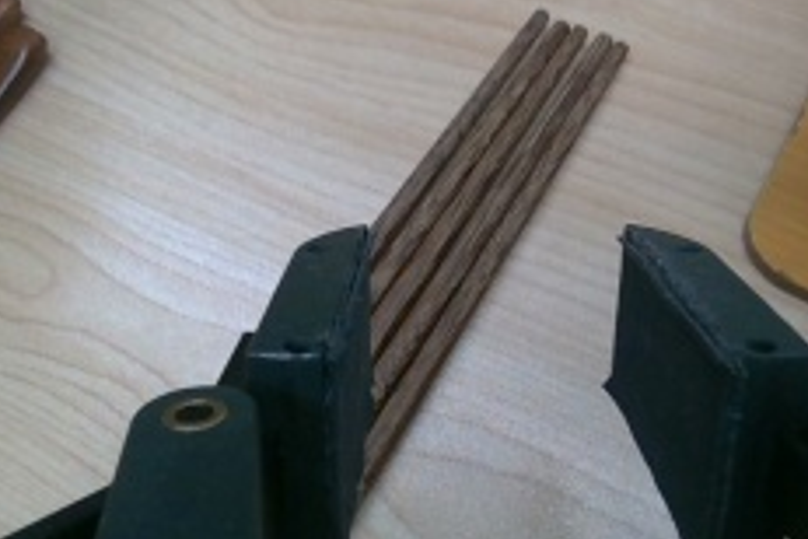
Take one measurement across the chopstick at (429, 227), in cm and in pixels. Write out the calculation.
Real size ~ 2.9 cm
Edges: (390, 204), (499, 268)
Size in the image = sqrt((499 - 390)**2 + (268 - 204)**2) = 126 px
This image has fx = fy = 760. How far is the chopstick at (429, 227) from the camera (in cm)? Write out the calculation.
Distance = focal length * real size / size in the image = 760 * 2.9 / 126 = 17.5 cm
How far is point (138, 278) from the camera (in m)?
0.171
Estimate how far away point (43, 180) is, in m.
0.185
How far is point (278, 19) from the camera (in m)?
0.210
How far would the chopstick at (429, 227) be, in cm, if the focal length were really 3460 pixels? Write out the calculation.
Distance = focal length * real size / size in the image = 3460 * 2.9 / 126 = 79.6 cm
